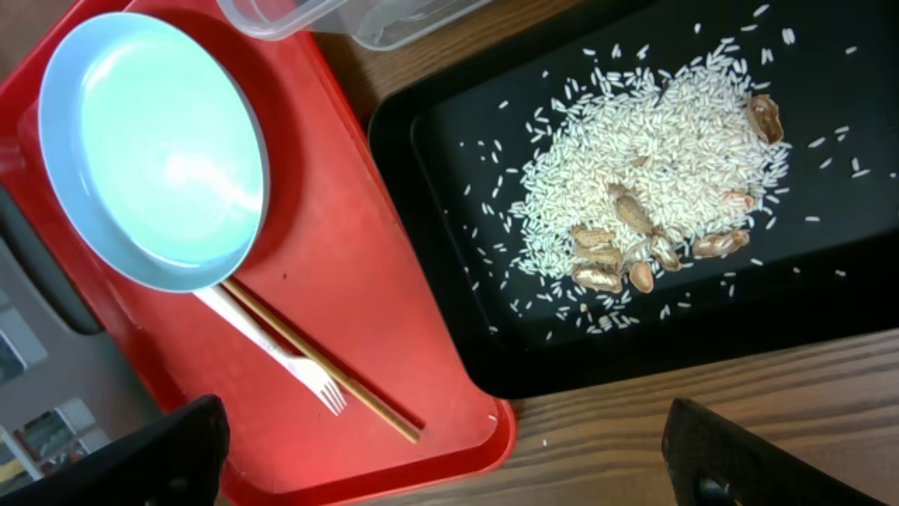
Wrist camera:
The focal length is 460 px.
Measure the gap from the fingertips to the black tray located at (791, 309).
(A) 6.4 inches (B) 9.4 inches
(B)
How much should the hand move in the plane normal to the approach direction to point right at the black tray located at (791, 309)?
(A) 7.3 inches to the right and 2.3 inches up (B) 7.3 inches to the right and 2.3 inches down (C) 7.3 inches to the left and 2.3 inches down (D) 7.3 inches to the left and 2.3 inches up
(B)
